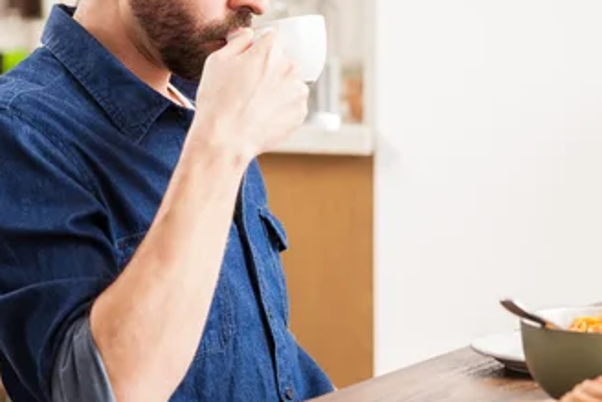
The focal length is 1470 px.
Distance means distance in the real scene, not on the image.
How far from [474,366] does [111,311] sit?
0.33 metres

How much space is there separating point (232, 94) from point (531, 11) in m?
1.71

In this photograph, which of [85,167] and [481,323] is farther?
[481,323]

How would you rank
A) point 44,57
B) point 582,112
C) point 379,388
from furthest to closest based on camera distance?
point 582,112 → point 44,57 → point 379,388

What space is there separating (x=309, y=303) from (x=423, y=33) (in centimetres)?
67

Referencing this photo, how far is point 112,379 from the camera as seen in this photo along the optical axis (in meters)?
1.19

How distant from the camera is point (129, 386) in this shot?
3.94 ft

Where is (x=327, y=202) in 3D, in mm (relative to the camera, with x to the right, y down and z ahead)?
(59, 4, 3250)

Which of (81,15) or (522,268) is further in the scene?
(522,268)

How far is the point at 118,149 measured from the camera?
1.39 metres

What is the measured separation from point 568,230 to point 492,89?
1.06 ft

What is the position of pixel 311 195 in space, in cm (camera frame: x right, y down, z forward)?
(2, -1, 327)

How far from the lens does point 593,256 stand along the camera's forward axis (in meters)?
2.91

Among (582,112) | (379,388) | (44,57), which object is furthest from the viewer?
(582,112)

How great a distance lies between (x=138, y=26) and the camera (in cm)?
147

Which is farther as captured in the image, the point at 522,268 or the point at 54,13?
the point at 522,268

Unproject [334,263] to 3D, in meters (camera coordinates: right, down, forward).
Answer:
(0.07, 0.14, 3.25)

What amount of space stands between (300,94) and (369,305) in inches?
74.1

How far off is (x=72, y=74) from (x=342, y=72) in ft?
8.08

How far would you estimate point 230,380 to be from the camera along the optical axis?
1394 mm

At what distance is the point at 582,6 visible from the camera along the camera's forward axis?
2.87m

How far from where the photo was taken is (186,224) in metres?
1.24

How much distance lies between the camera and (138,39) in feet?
4.86
